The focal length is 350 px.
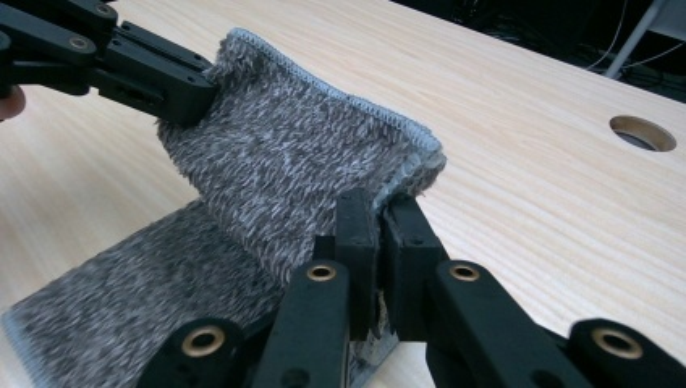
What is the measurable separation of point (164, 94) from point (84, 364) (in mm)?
120

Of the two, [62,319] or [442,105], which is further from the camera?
[442,105]

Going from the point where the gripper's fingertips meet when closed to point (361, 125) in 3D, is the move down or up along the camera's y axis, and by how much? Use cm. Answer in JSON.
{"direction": "up", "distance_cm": 2.7}

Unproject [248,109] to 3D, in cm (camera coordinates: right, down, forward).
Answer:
(-3.6, -3.2, 13.3)

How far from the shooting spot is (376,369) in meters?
0.15

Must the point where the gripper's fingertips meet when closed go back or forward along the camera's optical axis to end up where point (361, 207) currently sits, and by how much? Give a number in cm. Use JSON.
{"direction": "back", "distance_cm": 2.5}

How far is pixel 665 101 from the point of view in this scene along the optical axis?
33.8 cm

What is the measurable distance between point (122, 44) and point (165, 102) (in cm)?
2.5

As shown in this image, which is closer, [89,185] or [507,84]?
[89,185]

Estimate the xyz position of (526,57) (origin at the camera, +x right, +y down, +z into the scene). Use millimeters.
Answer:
(203, -150, 385)

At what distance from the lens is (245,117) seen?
0.13 meters

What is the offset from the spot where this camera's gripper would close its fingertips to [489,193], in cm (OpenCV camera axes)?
(9.1, -0.7, 12.6)

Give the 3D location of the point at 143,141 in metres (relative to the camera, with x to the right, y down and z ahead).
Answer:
(-0.145, -0.038, 0.255)

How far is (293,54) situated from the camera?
1.171 feet

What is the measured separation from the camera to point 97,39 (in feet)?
0.45

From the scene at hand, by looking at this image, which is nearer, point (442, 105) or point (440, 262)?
point (440, 262)

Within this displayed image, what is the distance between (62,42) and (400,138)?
118mm

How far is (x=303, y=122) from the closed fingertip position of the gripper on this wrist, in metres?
0.04

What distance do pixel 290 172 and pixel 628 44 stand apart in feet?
6.63

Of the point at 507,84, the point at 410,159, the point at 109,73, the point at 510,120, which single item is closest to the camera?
the point at 410,159

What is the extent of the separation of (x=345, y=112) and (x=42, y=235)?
19.7 centimetres

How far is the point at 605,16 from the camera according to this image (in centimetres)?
164.9

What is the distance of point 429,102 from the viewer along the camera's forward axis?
12.22 inches

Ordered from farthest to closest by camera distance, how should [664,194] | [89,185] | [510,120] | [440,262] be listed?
[510,120] → [664,194] → [89,185] → [440,262]

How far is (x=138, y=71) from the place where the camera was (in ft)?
0.43

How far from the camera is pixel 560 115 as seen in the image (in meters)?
0.31

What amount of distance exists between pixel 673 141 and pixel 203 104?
14.51 inches
